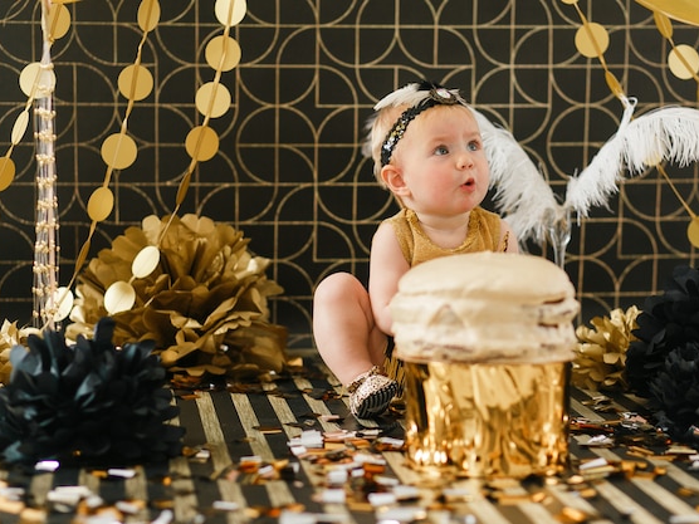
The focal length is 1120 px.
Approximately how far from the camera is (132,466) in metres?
1.33

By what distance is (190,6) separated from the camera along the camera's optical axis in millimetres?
2043

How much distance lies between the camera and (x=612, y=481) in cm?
129

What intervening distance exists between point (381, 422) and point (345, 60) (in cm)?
82

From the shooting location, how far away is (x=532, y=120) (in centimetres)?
215

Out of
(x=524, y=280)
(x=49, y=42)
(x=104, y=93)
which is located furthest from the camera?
(x=104, y=93)

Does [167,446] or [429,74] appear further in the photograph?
[429,74]

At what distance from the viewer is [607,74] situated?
69.1 inches

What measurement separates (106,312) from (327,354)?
1.45 feet

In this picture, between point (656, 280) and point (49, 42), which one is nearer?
point (49, 42)

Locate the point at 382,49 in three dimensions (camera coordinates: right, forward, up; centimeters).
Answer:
(6, 210, 40)

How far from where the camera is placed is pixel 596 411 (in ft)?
5.33

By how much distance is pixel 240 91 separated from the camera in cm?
208

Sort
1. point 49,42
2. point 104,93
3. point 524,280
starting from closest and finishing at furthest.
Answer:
point 524,280 → point 49,42 → point 104,93

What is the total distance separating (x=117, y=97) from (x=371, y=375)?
0.80 meters

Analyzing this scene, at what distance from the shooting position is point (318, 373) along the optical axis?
6.19ft

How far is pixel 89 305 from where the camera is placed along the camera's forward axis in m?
1.87

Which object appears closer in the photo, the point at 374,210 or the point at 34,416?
the point at 34,416

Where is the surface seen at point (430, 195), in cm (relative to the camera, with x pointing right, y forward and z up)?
(12, 161, 10)

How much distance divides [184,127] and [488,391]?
102 centimetres

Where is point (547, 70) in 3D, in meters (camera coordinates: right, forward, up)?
(0.38, 2.14, 0.37)

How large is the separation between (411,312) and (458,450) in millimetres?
167

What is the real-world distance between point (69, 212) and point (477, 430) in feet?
3.56
